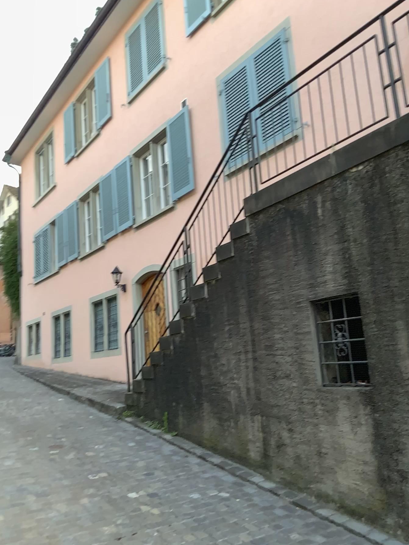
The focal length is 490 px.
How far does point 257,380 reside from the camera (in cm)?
477

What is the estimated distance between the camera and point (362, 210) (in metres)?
3.78

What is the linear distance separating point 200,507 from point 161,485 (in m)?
0.60

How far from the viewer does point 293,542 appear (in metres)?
3.34

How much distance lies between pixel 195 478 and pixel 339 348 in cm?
183

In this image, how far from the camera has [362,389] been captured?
3700 mm

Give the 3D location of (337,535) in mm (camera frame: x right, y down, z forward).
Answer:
(947, 1877, 3467)

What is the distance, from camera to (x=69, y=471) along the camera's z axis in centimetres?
469

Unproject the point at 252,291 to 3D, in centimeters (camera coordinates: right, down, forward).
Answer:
(48, 18, 487)

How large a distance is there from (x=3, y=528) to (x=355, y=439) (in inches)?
104

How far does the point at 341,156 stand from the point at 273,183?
87 cm

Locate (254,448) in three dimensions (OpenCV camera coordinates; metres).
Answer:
(0.49, 1.72, 4.75)

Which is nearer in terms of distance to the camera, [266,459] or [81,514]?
[81,514]

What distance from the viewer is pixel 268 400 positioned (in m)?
4.61

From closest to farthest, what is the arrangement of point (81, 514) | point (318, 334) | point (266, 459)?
point (81, 514) → point (318, 334) → point (266, 459)

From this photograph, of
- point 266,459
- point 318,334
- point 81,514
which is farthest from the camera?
point 266,459

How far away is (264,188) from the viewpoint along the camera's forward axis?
15.7 feet

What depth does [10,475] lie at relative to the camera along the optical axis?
454 cm

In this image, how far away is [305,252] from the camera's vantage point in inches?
169

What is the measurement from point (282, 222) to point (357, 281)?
40.8 inches

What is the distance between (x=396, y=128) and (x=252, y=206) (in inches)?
66.0

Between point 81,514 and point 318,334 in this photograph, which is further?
point 318,334
